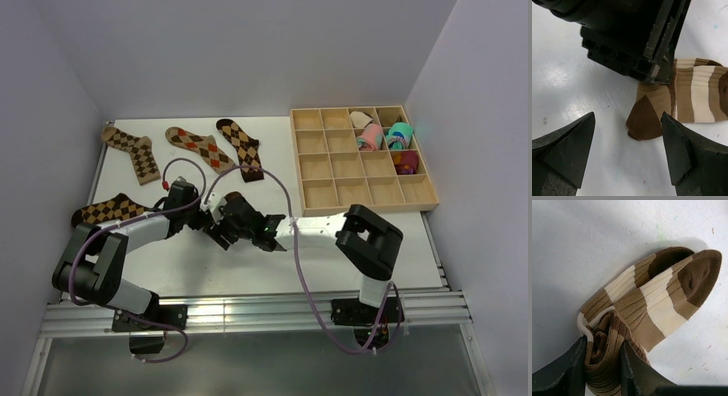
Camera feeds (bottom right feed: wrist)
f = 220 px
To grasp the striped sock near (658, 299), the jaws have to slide right.
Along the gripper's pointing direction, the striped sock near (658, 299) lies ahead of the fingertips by 3.6 cm.
